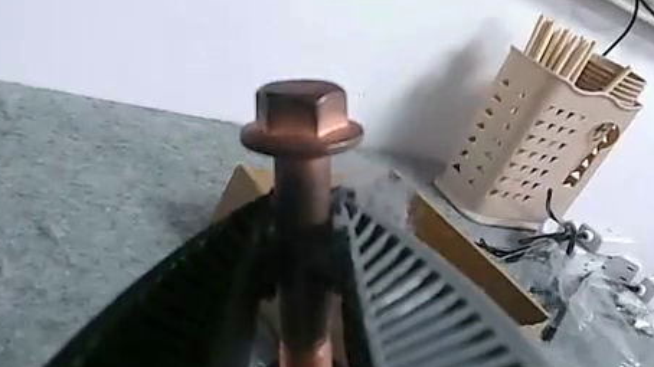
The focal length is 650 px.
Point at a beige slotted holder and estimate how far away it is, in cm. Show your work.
Location: (540, 124)
Opposite edges: (492, 224), (572, 84)
Span in the image = √((572 - 492)² + (224 - 84)²) = 161 px
True span ≈ 15.9 cm
Distance = focal length × true span / span in the image = 650 × 15.9 / 161 = 64.2 cm
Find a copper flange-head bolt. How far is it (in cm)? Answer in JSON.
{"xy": [303, 127], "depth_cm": 11.6}
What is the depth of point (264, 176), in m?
0.385
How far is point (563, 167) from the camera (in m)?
0.662
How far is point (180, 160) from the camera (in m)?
0.462
